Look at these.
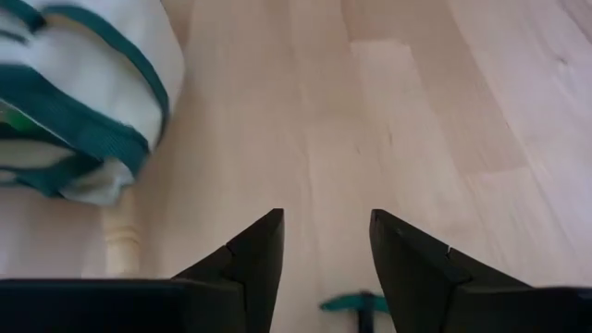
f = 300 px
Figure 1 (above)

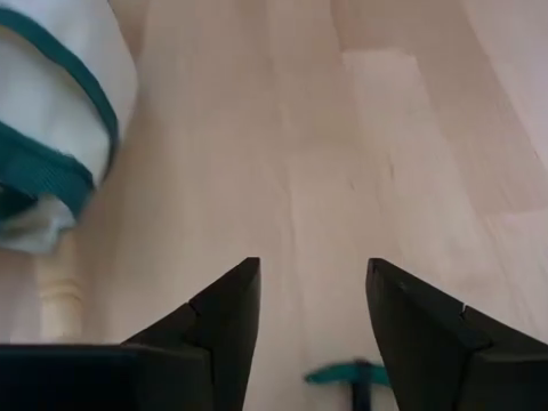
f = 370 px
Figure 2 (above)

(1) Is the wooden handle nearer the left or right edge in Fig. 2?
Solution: Left.
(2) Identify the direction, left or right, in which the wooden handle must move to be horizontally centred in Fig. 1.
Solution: Right.
